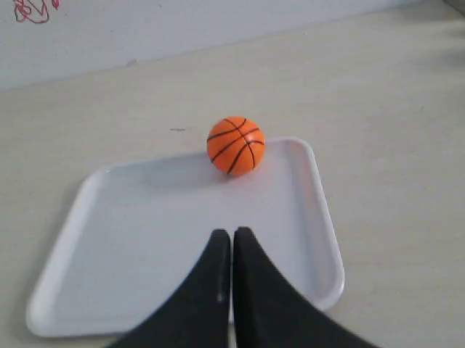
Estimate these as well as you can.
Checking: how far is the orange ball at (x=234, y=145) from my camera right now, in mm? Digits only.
356
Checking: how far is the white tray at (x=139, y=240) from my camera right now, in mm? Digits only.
348
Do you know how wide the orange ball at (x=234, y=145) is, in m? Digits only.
0.06
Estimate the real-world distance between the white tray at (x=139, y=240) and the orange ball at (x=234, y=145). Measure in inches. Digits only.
5
